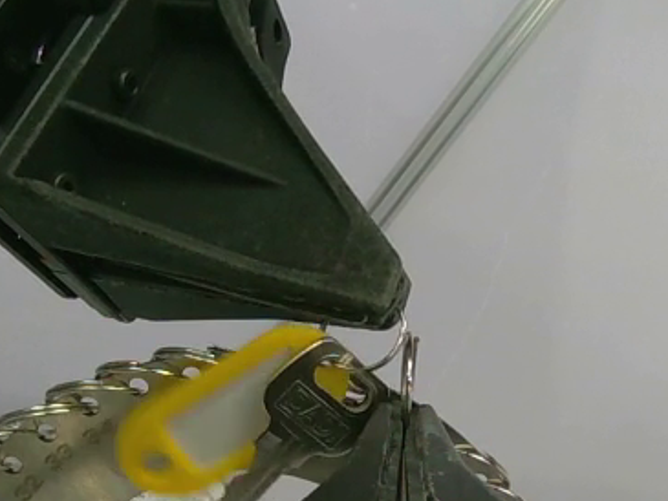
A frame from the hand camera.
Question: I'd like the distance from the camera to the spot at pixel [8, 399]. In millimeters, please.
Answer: 802 millimeters

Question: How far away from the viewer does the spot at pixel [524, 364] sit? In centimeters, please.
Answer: 77.2 centimeters

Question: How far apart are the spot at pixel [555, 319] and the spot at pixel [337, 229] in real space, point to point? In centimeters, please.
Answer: 67.4 centimeters

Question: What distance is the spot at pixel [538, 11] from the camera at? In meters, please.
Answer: 0.902 meters

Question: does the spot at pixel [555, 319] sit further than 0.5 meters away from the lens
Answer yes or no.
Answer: yes

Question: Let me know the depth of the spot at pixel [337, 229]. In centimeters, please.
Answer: 14.3 centimeters

